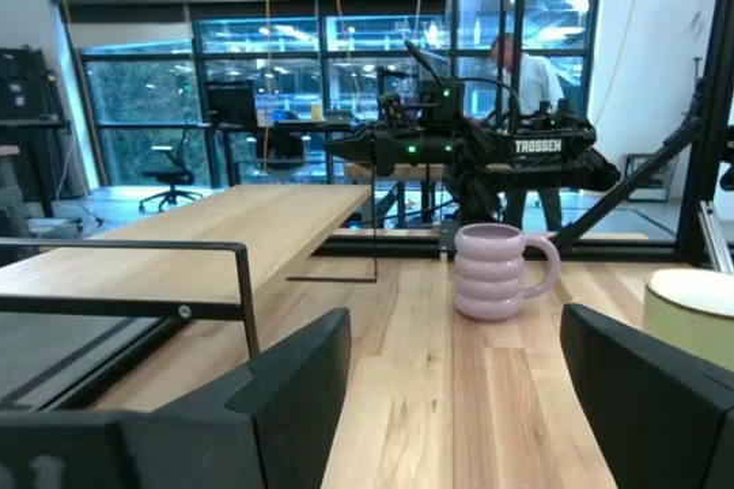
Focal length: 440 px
**Compared with the lavender mug seen at column 492, row 292, is the cream mug seen at column 715, row 313 closer to the camera or farther from it?**
Closer.

**Which way must the cream mug seen at column 715, row 313 move to reach the lavender mug seen at column 492, row 292, left or right?**
Left.

